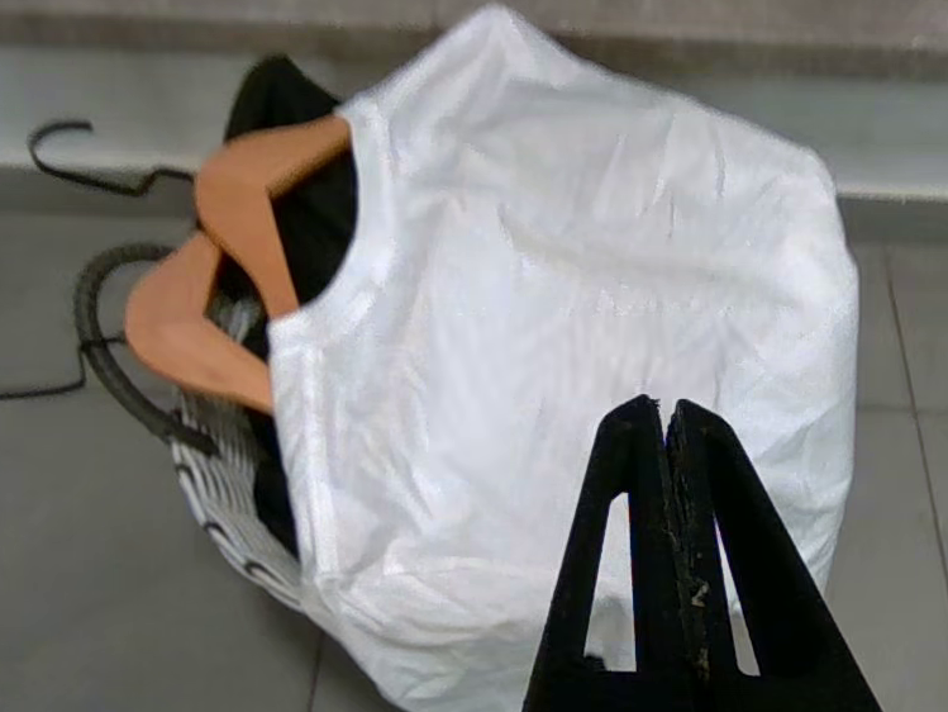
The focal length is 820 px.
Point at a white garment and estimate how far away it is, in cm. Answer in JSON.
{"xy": [599, 256], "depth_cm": 48.7}
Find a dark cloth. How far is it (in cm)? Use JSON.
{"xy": [284, 98], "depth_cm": 57.1}
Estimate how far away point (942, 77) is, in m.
0.761
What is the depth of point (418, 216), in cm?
52.3
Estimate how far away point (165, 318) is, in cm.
45.8
